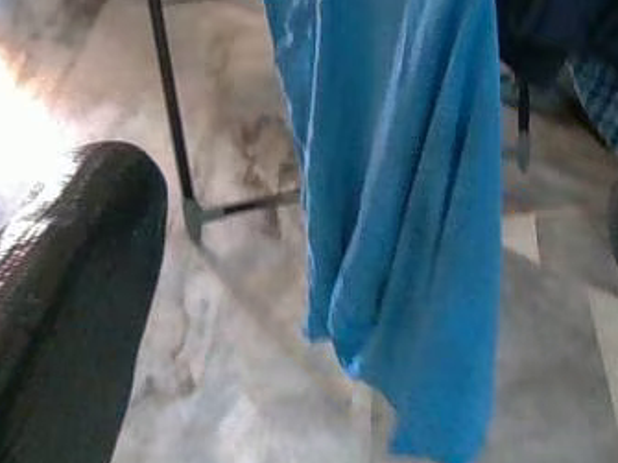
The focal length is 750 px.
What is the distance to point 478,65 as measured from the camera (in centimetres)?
39.9

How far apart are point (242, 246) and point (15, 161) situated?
1.378ft

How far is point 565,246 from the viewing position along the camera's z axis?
1136 millimetres

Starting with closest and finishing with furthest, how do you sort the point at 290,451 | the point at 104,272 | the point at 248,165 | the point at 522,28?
the point at 104,272 → the point at 522,28 → the point at 290,451 → the point at 248,165

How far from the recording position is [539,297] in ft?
3.500

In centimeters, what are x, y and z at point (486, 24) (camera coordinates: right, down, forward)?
(9.5, -11.0, 38.6)

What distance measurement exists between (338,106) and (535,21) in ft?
0.530

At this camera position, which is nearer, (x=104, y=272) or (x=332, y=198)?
(x=104, y=272)

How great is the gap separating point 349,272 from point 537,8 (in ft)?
0.791

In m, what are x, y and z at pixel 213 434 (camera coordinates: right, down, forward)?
(-0.110, 0.235, 0.917)

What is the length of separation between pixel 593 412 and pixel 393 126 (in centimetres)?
63.5

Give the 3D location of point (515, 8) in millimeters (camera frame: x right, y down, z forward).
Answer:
(160, -173, 557)

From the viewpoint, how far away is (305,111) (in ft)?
1.894

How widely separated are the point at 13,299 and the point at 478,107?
374 millimetres

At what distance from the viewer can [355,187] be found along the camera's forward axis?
571 mm

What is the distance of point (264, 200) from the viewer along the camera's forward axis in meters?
1.132

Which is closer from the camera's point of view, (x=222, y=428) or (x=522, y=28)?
(x=522, y=28)

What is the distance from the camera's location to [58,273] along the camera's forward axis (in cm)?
7.2

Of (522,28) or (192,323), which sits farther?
(192,323)

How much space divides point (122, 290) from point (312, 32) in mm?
468

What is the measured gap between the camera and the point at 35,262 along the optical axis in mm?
72

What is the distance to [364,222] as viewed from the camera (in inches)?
21.08

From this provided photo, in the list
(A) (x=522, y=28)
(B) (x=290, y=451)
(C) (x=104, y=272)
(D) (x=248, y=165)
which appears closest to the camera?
(C) (x=104, y=272)
